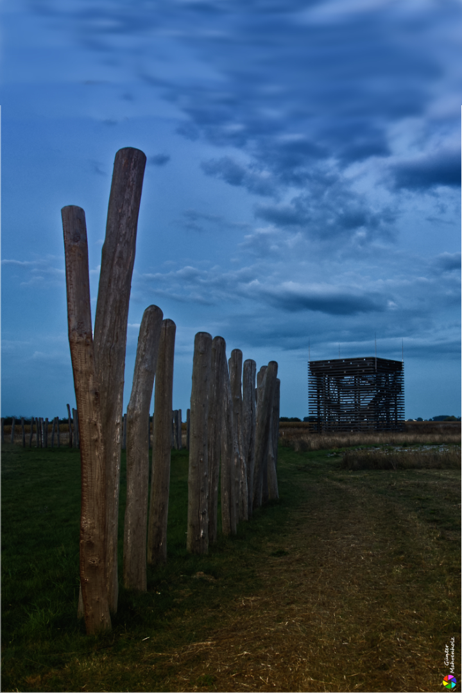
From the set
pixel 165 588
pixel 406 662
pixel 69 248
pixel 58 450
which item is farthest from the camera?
pixel 58 450

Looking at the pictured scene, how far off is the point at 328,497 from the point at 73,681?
790 cm

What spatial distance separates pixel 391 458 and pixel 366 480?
11.1ft

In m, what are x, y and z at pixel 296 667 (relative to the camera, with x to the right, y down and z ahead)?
(0.44, 2.14, 3.27)

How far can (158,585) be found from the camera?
16.2ft

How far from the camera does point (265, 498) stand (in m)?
9.70

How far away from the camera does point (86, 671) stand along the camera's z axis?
10.9 feet

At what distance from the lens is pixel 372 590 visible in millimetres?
4773

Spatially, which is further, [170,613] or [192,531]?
[192,531]

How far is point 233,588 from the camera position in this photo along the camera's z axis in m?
4.93

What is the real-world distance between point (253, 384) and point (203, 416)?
107 inches

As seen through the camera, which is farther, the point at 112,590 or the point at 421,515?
the point at 421,515

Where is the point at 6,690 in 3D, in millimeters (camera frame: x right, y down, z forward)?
(-1451, 2223, 3178)

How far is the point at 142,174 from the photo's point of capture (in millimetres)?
4477

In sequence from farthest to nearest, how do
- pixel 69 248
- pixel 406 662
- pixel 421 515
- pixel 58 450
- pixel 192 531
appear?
pixel 58 450 > pixel 421 515 > pixel 192 531 > pixel 69 248 > pixel 406 662

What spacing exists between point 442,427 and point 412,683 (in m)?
40.6

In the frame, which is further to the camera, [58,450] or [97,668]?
[58,450]

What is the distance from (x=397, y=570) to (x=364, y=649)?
2.04 meters

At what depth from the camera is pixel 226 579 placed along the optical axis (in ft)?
17.2

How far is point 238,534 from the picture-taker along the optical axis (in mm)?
7086

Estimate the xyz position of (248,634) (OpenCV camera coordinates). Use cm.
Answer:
(14, 224, 382)

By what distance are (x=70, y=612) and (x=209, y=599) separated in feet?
4.10

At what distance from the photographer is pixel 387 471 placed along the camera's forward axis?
14.7m
